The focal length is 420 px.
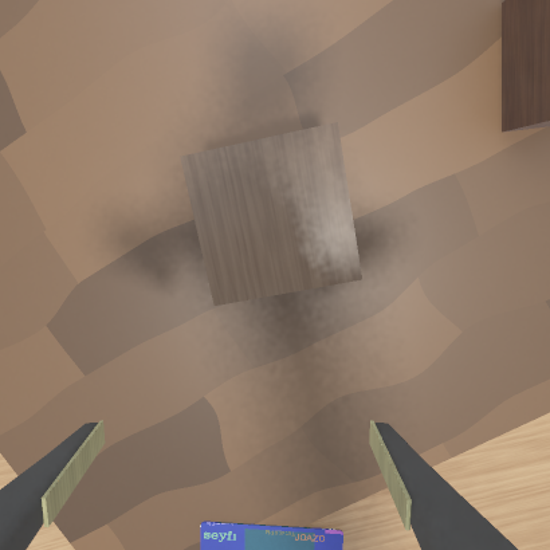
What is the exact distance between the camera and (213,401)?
0.775ft

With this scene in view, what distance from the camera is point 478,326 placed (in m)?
0.224

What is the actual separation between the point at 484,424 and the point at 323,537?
11.5 cm

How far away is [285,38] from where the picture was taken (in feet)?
0.644

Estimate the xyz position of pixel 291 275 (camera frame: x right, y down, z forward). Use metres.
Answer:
(0.006, 0.000, 0.161)

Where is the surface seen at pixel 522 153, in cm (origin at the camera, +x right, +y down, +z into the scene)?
(11.8, -5.8, 20.6)

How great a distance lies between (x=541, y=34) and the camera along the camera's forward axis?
16.6 cm

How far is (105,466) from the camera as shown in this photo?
24.7 cm

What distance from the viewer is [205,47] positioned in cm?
19.7

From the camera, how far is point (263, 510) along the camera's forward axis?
251 mm

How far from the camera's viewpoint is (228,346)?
229 mm

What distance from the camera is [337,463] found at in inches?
9.56

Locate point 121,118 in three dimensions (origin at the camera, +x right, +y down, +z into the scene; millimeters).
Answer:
(-77, -78, 205)

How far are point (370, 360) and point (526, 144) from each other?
0.130 meters
